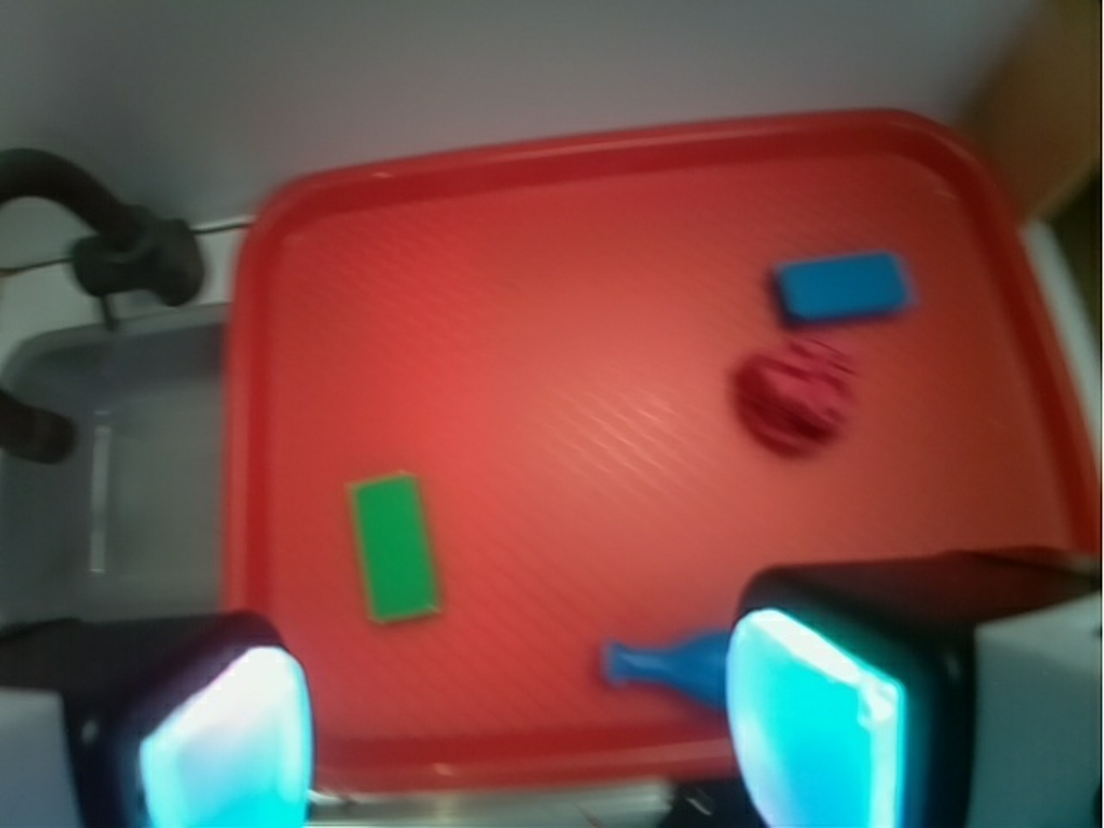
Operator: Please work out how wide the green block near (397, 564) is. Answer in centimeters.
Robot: Around 3.6 cm across.
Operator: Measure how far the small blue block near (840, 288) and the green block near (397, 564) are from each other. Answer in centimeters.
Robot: Close to 28.6 cm.
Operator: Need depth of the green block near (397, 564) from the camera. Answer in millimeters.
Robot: 294 mm.
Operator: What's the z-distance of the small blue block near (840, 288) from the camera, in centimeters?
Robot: Looks like 31.3 cm.
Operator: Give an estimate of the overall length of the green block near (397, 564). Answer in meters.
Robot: It's about 0.073 m long.
